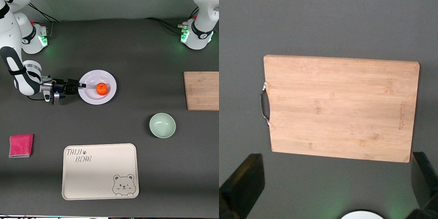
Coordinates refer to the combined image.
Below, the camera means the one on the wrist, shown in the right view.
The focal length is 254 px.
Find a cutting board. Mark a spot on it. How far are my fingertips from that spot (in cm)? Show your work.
Where the fingertips would meet: at (338, 169), depth ≈ 16.4 cm
Cutting board: at (339, 107), depth ≈ 56.1 cm
Ahead = object depth − fingertip depth = 56.1 − 16.4 = 39.7 cm
Right of the fingertips ≈ -2.2 cm
Down from the fingertips ≈ 1.3 cm
Straight-line distance = √(ahead² + right² + down²) = √(39.7² + (-2.2)² + 1.3²) = 39.8 cm
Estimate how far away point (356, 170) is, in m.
0.616
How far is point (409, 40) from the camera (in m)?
0.518
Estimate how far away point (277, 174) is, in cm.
64.4
